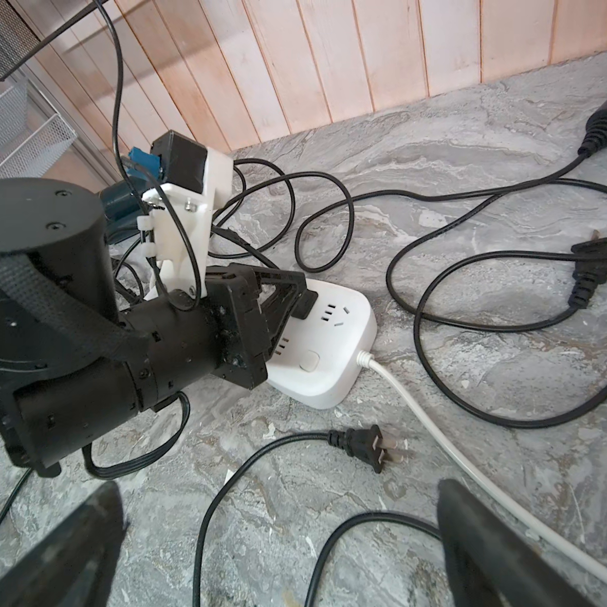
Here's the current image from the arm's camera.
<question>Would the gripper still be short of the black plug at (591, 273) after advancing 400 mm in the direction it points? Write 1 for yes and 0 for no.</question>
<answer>0</answer>
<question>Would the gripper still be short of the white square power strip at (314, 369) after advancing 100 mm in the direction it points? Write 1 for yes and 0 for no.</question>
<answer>1</answer>
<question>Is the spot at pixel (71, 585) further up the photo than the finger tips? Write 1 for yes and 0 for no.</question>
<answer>0.</answer>
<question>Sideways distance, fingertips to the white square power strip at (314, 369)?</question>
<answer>23 mm right or so.</answer>
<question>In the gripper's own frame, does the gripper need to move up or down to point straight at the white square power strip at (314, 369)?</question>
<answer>Go down.</answer>
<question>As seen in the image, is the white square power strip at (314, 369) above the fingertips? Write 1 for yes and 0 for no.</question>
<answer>1.</answer>
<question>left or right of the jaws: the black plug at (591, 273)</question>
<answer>Should be right.</answer>
